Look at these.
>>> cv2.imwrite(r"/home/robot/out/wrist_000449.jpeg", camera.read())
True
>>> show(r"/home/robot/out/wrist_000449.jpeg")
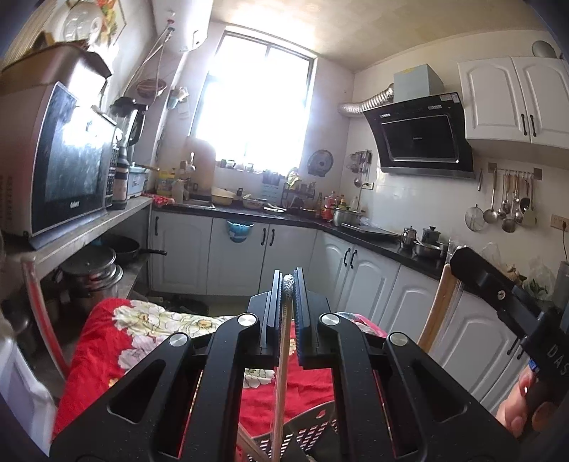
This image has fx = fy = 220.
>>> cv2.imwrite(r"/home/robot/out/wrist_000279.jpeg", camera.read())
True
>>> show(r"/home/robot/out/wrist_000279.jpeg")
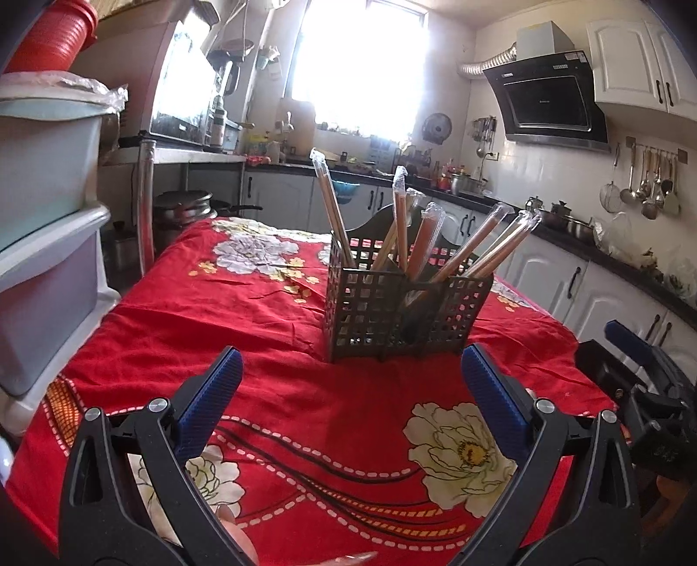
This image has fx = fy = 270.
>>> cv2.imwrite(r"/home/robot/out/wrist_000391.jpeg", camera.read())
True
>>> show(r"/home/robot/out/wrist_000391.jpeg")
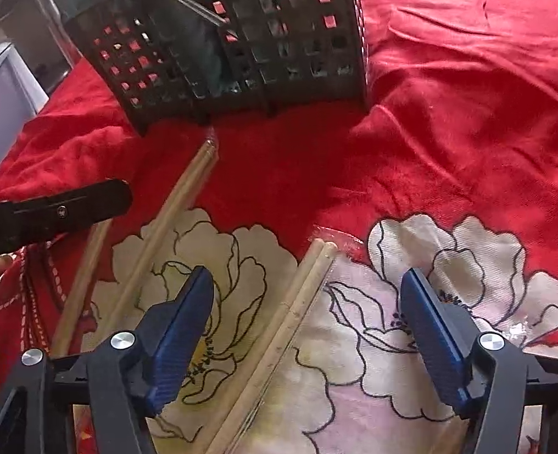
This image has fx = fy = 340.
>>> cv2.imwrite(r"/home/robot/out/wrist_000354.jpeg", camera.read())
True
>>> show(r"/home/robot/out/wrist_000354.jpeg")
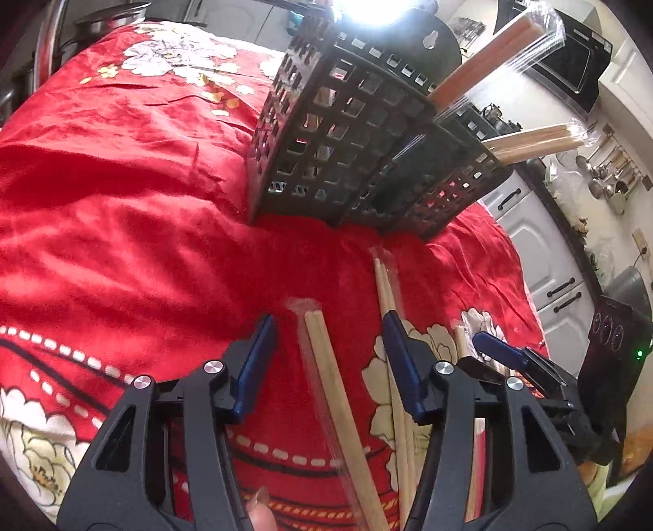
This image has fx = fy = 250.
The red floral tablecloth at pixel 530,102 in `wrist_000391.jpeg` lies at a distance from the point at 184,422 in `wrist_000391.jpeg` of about 0.7 feet.
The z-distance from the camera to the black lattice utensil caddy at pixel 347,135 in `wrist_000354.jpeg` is 0.4 feet.
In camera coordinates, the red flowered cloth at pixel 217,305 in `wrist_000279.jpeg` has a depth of 1.1 feet.
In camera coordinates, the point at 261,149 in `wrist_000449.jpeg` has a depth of 6.9 feet.
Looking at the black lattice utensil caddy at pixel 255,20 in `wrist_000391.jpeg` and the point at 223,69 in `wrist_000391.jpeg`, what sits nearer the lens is the black lattice utensil caddy at pixel 255,20 in `wrist_000391.jpeg`.
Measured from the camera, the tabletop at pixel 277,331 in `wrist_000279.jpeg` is 1.0 feet away.
